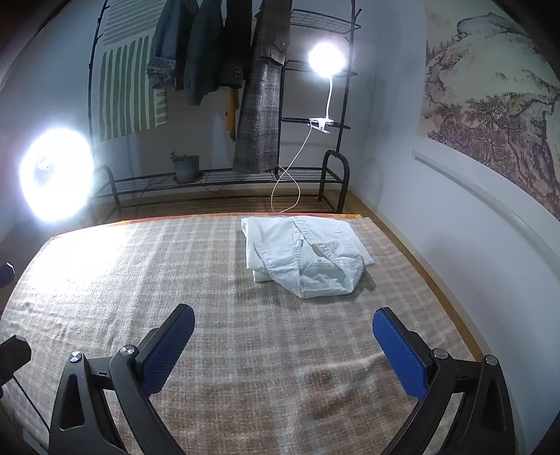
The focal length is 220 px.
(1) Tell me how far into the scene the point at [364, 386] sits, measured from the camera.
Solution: 23 cm.
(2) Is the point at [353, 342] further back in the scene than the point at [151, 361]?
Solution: Yep.
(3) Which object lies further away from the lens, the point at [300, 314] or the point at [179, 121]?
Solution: The point at [179, 121].
